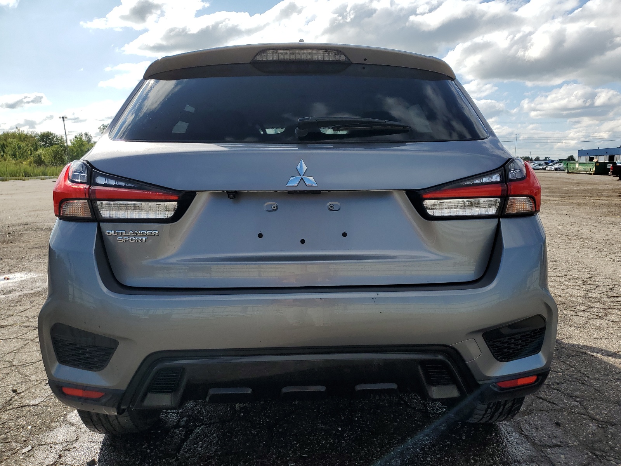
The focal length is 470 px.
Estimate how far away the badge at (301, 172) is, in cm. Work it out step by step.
Opposite edges: (286, 184), (317, 184)
Physical span ≈ 9.4 cm
Span in the image = 317 - 286 = 31 px
Depth = focal length × physical span / span in the image = 470 × 9.4 / 31 = 142.5 cm
